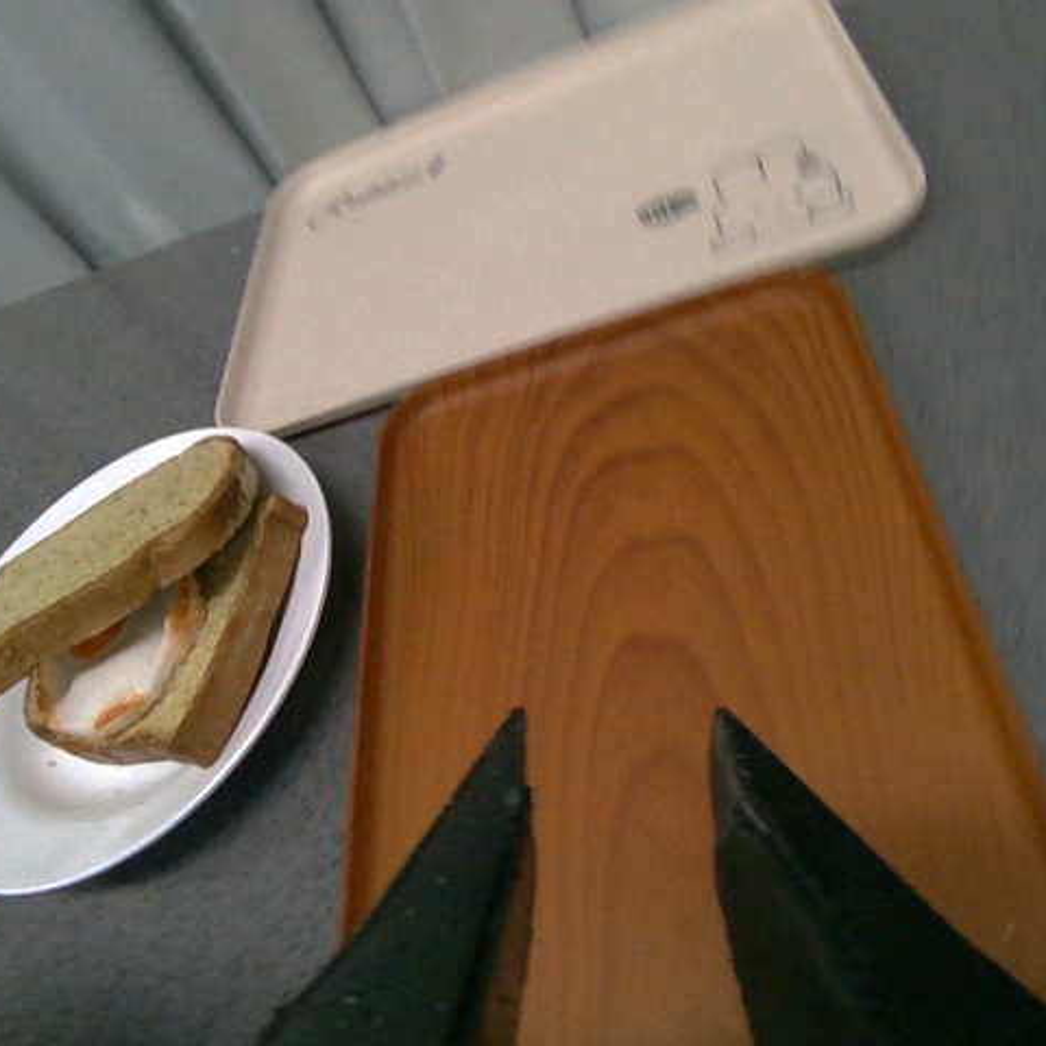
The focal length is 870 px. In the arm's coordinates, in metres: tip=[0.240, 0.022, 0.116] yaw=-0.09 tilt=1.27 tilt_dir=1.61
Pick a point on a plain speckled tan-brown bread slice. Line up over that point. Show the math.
Plain speckled tan-brown bread slice: at (70, 587)
Where the gripper would land: (802, 1043)
Error right in the image: about -0.232 m
Error up in the image: about 0.149 m
Image right, in the arm's axes = (cos(yaw), sin(yaw)) = (cos(-0.09), sin(-0.09)) = (0.996, -0.090)
Image up, in the arm's axes = (-sin(yaw), cos(yaw)) = (0.090, 0.996)
Move = error right * image right + error up * image up = -0.232 * (0.996, -0.090) + 0.149 * (0.090, 0.996) = (-0.218, 0.169) m
New position = tip + move = (0.240, 0.022) + (-0.218, 0.169) = (0.022, 0.191) m
Distance to move = sqrt((-0.218)^2 + 0.169^2) = 0.276 m
Lined up before moving (within 0.02 m)? 0.276 >= 0.02, so no
